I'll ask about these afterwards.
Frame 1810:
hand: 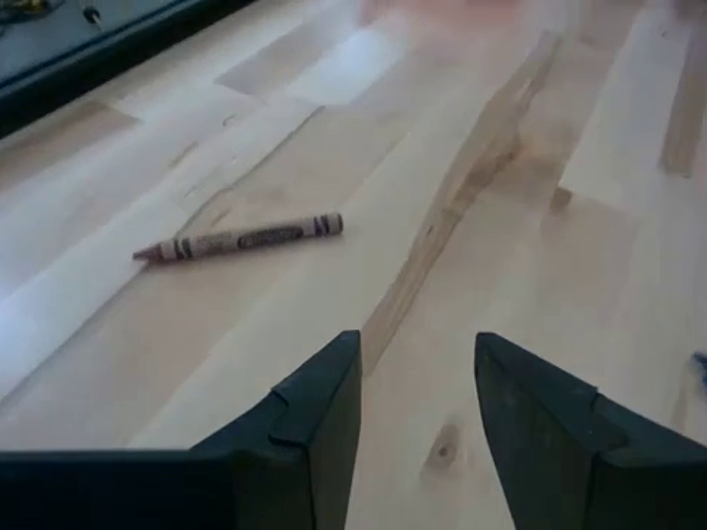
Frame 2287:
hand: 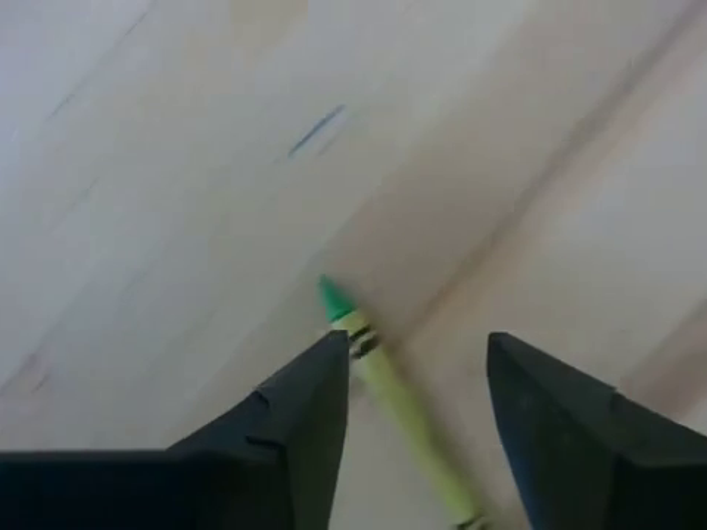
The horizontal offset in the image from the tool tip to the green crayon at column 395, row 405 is 0.5 centimetres to the left.
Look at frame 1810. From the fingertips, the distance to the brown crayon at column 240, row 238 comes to 12.8 centimetres.
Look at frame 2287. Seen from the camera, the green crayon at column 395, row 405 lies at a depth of 13.7 centimetres.
